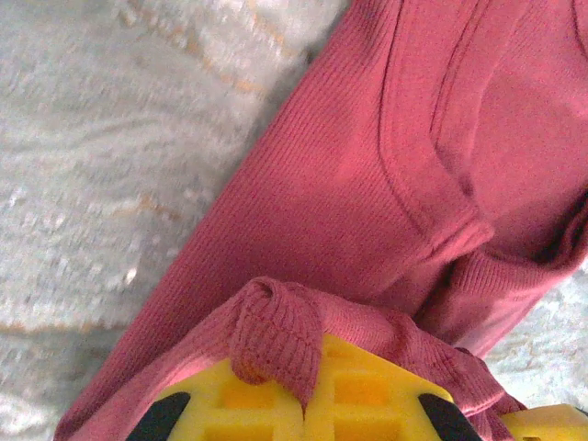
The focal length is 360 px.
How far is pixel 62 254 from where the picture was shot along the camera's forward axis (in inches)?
4.43

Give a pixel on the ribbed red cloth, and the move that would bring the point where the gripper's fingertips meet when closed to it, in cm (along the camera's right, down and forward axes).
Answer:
(367, 184), offset (2.4, -4.9, 4.1)

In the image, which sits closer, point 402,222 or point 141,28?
point 141,28

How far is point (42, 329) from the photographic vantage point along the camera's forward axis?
122 millimetres

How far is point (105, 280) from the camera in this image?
12.2 centimetres

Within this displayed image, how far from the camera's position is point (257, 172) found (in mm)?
116

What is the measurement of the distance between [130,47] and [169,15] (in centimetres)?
1.3

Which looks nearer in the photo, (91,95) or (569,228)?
(91,95)

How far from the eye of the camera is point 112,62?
0.093 meters

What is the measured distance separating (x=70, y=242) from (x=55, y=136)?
0.033 m

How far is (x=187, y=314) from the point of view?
0.126m

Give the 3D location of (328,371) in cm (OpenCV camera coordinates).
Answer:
(0.6, 3.0, 7.1)

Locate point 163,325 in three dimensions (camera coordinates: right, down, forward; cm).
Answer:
(-4.7, 3.6, 12.5)

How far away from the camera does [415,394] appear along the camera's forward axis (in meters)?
0.062

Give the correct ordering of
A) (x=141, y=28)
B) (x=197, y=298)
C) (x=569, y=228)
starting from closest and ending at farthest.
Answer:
(x=141, y=28)
(x=197, y=298)
(x=569, y=228)

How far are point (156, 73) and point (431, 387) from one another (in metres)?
0.100

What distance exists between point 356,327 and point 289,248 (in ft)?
0.119

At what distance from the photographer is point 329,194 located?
5.09 inches
